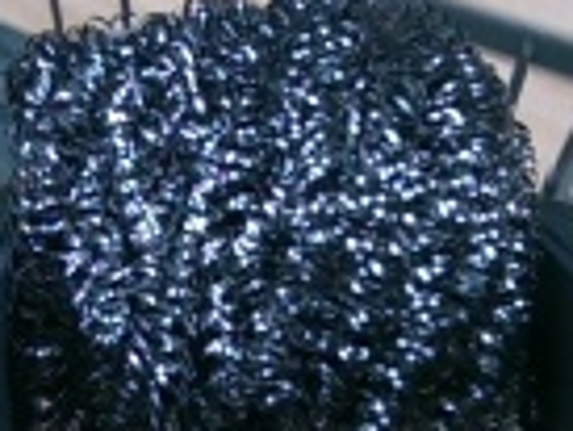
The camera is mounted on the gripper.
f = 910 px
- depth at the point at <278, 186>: 8.2 centimeters
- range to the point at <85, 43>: 9.2 centimeters
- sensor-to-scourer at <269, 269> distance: 8.0 centimeters
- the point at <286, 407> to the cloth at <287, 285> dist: not in frame
